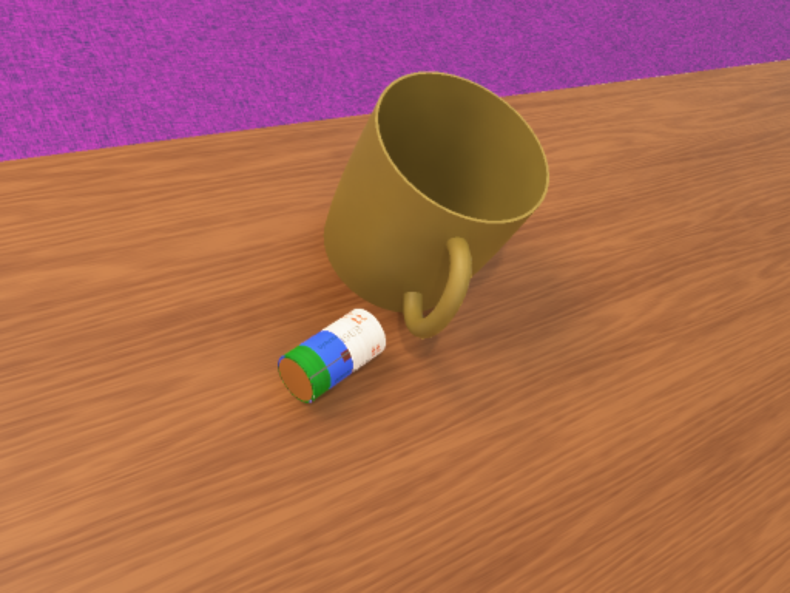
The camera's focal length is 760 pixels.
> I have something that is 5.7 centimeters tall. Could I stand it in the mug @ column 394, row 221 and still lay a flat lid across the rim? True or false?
True.
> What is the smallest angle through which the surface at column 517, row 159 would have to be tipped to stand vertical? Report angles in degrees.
0
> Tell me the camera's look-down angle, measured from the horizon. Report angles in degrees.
51
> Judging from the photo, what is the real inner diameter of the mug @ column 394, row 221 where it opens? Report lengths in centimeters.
9.1
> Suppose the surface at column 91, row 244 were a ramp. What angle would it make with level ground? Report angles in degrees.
0
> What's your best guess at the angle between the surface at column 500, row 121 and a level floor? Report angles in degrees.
90
